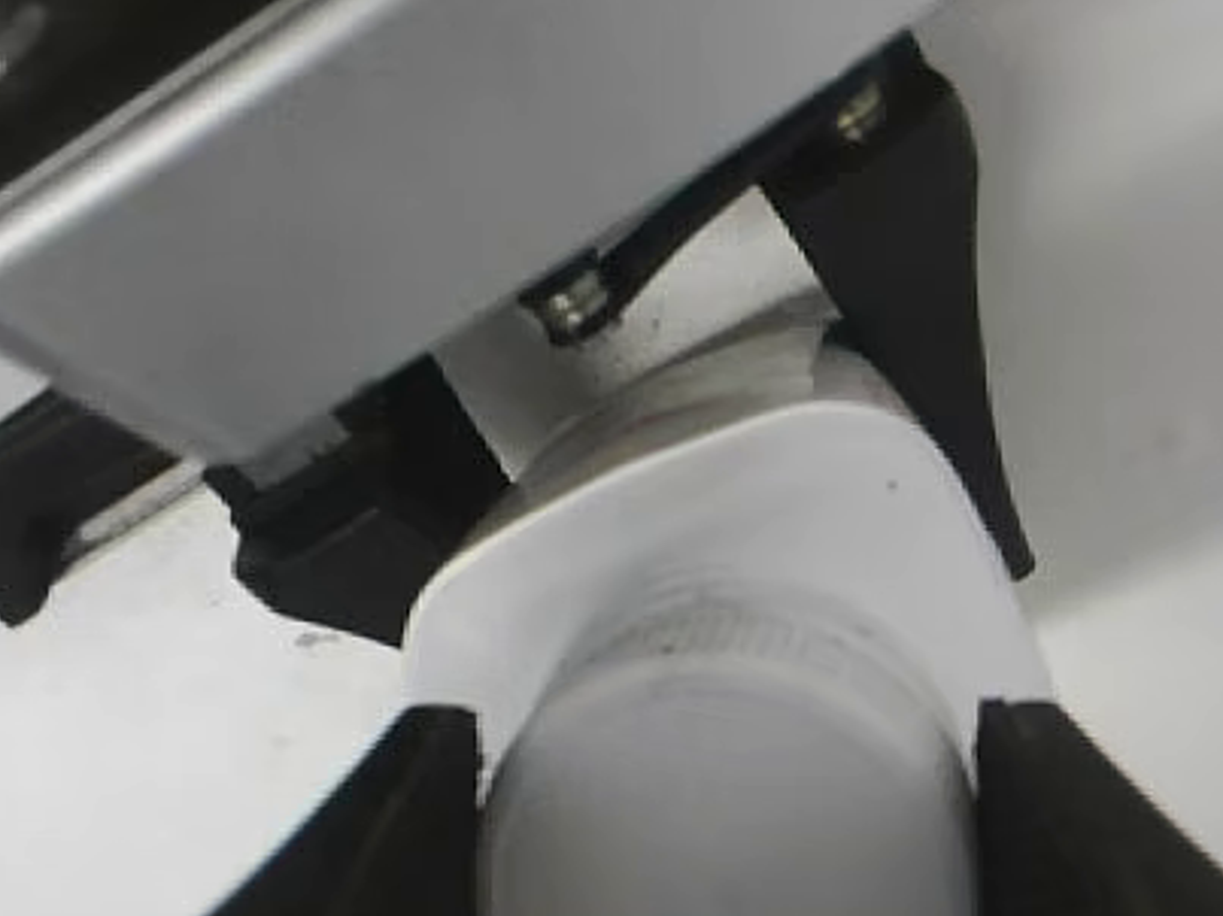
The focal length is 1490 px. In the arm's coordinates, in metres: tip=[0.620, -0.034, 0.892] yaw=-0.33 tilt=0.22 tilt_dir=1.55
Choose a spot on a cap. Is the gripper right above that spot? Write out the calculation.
Cap: pixel (723, 896)
Going straight down, the gripper lands at: (733, 818)
Error right in the image ≈ 0.000 m
Error up in the image ≈ 0.000 m
Image right, in the arm's axes = (cos(yaw), sin(yaw)) = (cos(-0.33), sin(-0.33)) = (0.946, -0.324)
Image up, in the arm's axes = (-sin(yaw), cos(yaw)) = (0.324, 0.946)
Move = error right * image right + error up * image up = 0.000 * (0.946, -0.324) + 0.000 * (0.324, 0.946) = (0.000, 0.000) m
Goal = tip + move = (0.620, -0.034) + (0.000, 0.000) = (0.620, -0.034) m
Length of the move = sqrt(0.000^2 + 0.000^2) = 0.000 m
Lined up (within 0.02 m)? 0.000 < 0.02, so yes
